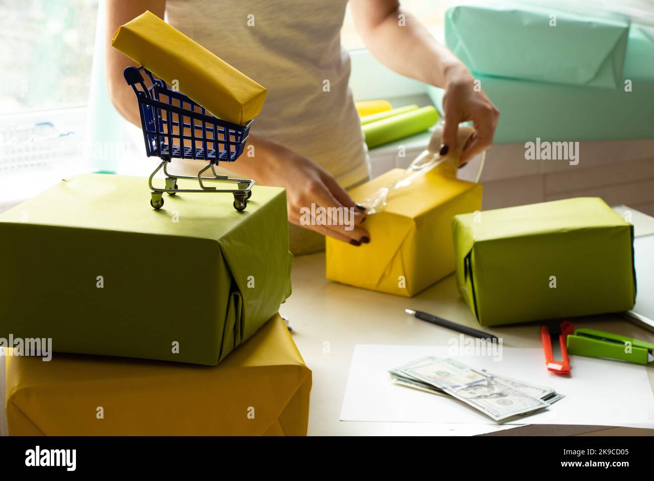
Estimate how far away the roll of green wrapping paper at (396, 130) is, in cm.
220.1
